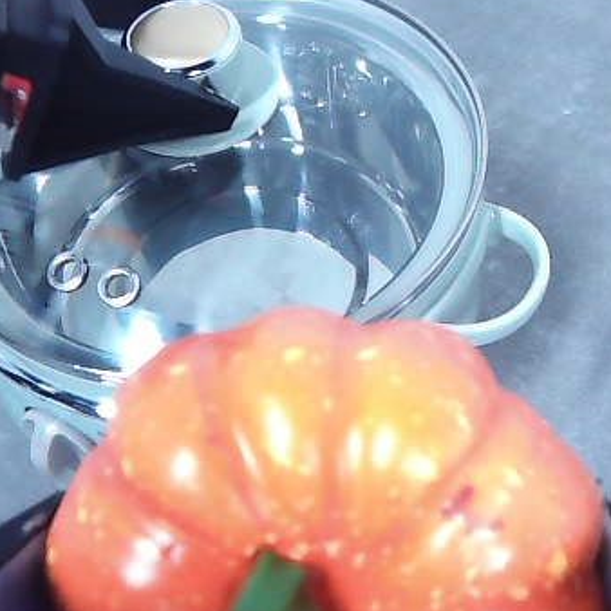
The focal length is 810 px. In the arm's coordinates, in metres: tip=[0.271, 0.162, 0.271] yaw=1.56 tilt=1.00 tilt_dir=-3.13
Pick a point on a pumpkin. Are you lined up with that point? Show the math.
Pumpkin: pixel (335, 539)
Going straight down, the gripper lands at: (328, 514)
Gap right in the picture ~ 0.001 m
Gap up in the picture ~ -0.020 m
Picture right, in the arm's axes = (cos(yaw), sin(yaw)) = (cos(1.56), sin(1.56)) = (0.011, 1.000)
Picture up, in the arm's axes = (-sin(yaw), cos(yaw)) = (-1.000, 0.011)
Move = gap right * picture right + gap up * picture up = 0.001 * (0.011, 1.000) + (-0.020) * (-1.000, 0.011) = (0.020, 0.001) m
Goal = tip + move = (0.271, 0.162) + (0.020, 0.001) = (0.291, 0.163) m
Length of the move = sqrt(0.020**2 + 0.001**2) = 0.02002 m
Lined up (within 0.02 m)? 0.02002 >= 0.02, so no
